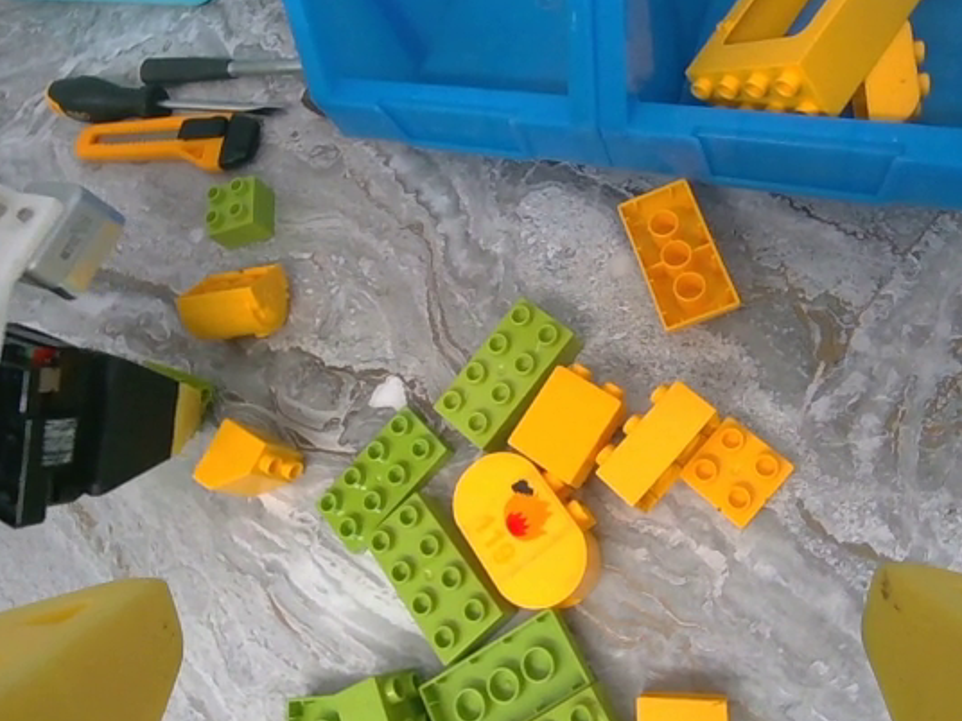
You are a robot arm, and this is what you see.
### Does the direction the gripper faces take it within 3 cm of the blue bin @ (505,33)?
No

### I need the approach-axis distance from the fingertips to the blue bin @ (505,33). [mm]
359 mm

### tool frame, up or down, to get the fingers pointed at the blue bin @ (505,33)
Up

